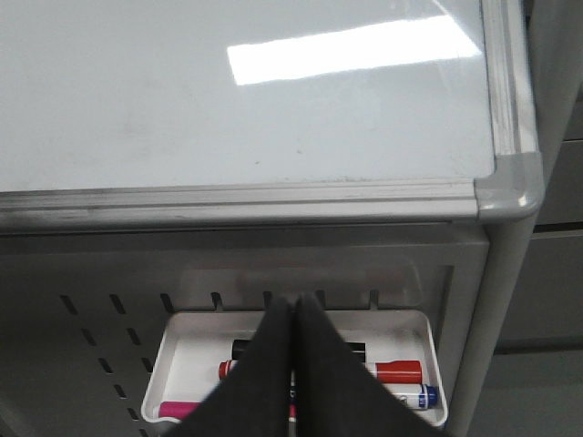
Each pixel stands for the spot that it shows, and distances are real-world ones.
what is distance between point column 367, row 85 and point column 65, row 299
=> 274mm
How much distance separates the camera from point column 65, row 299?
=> 343mm
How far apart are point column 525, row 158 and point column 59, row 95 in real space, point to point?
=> 246mm
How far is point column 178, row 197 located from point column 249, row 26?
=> 102mm
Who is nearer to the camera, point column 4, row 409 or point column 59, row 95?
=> point column 59, row 95
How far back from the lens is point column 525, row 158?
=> 218mm
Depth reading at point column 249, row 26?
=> 247mm
